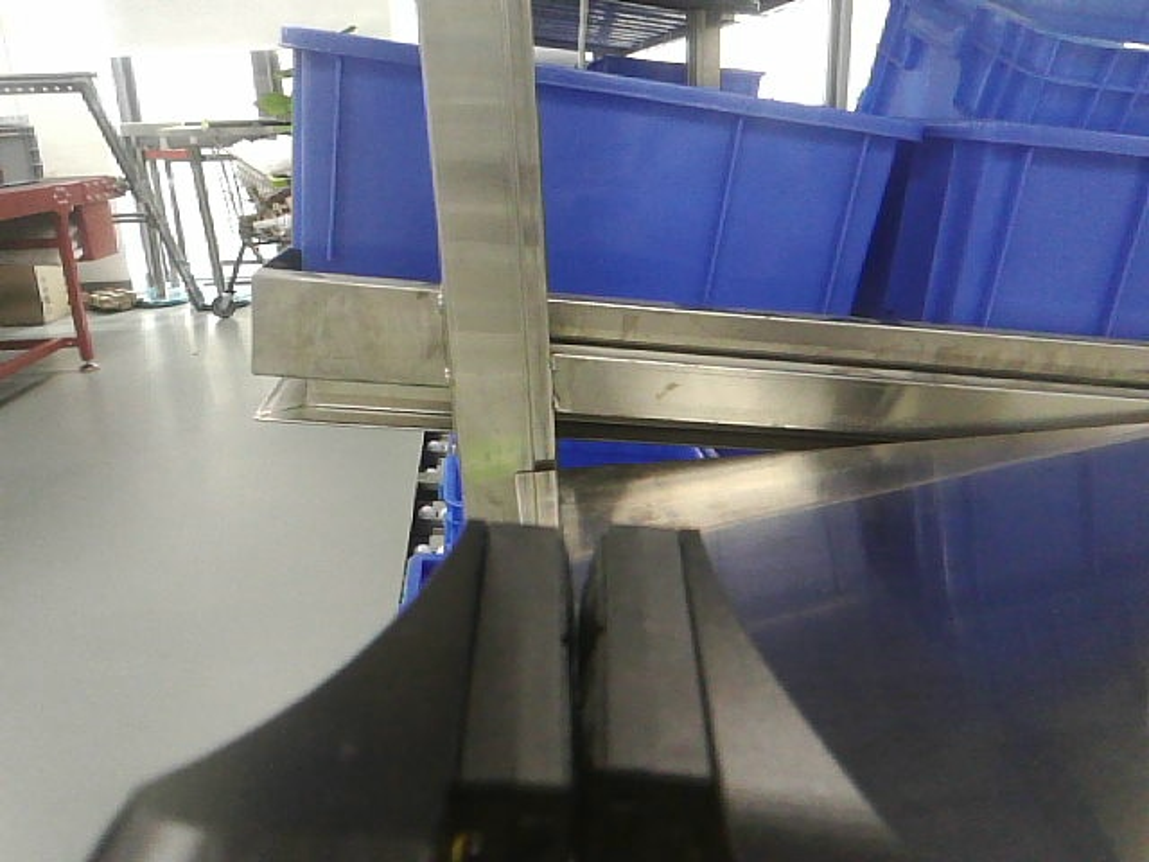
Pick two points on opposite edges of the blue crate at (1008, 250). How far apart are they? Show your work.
Actual span ≈ 14.5 cm
Endpoints: (1002, 328), (1018, 126)
Apparent span = √((1018 - 1002)² + (328 - 126)²) = 203 px
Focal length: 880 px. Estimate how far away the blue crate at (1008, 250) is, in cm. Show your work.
Distance = focal length × actual span / apparent span = 880 × 14.5 / 203 = 62.9 cm
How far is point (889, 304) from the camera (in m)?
0.729
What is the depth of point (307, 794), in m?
0.063
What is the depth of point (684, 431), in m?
0.610
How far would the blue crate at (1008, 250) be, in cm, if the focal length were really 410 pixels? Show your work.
Distance = focal length × actual span / apparent span = 410 × 14.5 / 203 = 29.3 cm
